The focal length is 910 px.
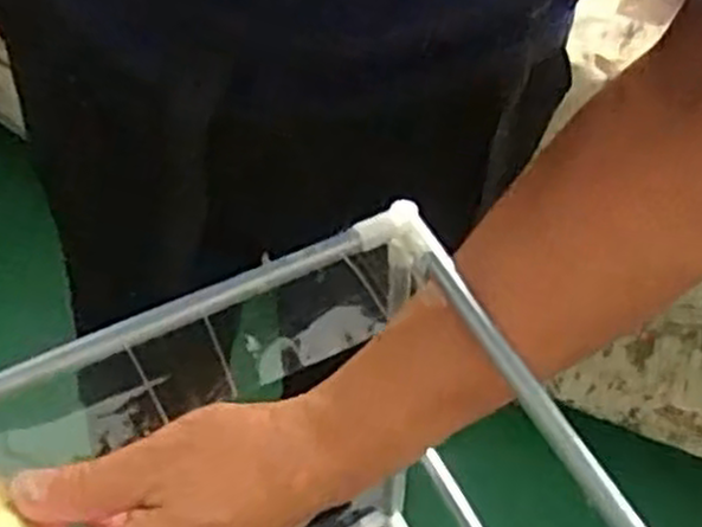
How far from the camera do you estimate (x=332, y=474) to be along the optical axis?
0.376 meters

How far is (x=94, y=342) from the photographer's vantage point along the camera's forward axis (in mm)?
346

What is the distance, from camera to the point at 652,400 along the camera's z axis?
1.117 m

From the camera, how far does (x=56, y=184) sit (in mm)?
662

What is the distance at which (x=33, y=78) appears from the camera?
605 mm

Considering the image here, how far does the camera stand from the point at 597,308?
1.131ft

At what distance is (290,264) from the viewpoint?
370 mm

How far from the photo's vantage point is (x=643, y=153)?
1.116ft

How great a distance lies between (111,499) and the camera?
0.371 metres
